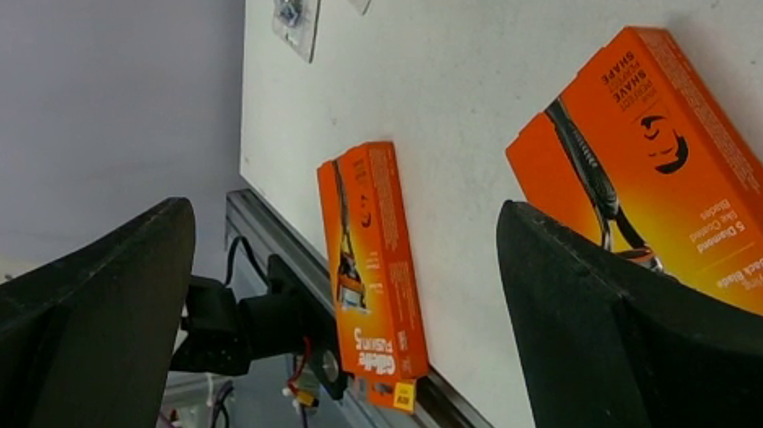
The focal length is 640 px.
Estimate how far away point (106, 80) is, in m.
0.812
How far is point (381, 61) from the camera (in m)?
0.513
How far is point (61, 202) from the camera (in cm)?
82.2
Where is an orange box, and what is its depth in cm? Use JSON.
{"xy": [361, 207], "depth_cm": 49.8}
